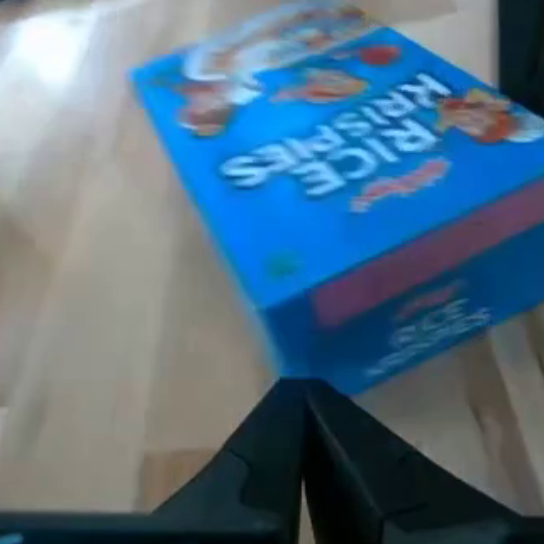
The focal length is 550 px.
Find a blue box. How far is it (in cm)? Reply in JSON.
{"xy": [363, 178], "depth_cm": 11.6}
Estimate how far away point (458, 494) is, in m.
0.063
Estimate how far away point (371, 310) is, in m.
0.113
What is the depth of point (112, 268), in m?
0.187
